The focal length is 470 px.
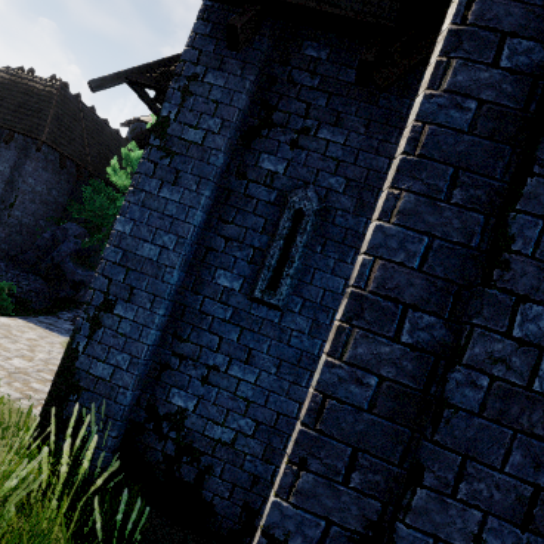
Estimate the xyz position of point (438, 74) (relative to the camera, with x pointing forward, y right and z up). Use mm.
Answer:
(2510, 881, 1036)

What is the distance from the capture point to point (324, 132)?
5.72m

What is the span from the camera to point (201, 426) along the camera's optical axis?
17.9ft

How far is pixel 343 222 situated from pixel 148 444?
11.4 ft

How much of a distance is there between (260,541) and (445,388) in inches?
47.1

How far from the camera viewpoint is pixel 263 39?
5.81m

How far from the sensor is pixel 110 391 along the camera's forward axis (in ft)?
18.0

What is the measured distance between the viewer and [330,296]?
17.8 feet

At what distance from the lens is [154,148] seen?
19.2ft

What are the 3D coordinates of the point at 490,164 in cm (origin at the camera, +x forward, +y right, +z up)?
(237, 110, 54)

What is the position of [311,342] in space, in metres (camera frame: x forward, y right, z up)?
(5.37, 0.46, -0.81)

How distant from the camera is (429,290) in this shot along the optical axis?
2.33 metres

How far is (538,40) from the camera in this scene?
95.2 inches

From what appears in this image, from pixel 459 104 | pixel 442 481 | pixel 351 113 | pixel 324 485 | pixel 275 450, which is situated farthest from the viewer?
pixel 351 113

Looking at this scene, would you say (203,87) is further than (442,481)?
Yes

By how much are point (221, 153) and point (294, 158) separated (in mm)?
879

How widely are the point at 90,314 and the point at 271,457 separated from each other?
106 inches

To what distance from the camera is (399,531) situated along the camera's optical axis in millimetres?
2018

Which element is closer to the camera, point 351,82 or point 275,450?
point 275,450

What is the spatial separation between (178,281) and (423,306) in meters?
3.80

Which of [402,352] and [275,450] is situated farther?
[275,450]

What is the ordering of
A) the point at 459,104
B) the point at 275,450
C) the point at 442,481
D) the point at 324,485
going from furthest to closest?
the point at 275,450
the point at 459,104
the point at 324,485
the point at 442,481

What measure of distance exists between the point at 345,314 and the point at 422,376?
1.59 feet
